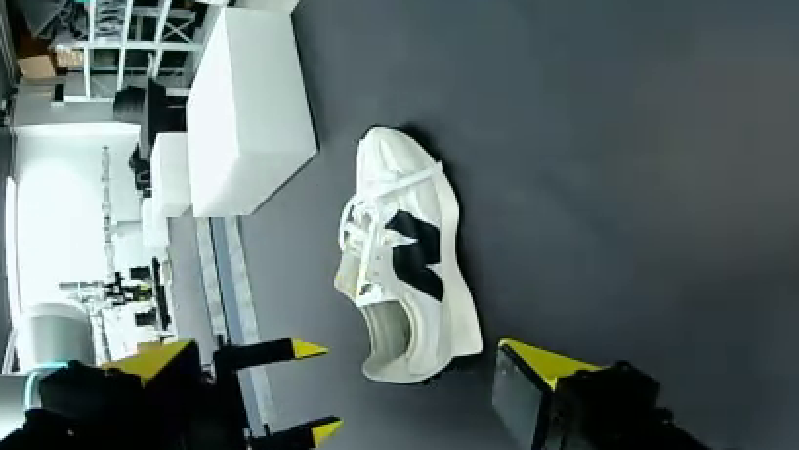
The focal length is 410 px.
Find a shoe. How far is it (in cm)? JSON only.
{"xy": [401, 274], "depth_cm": 39.6}
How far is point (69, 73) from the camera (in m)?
4.20
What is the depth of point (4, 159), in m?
3.76
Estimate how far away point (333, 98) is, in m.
0.64
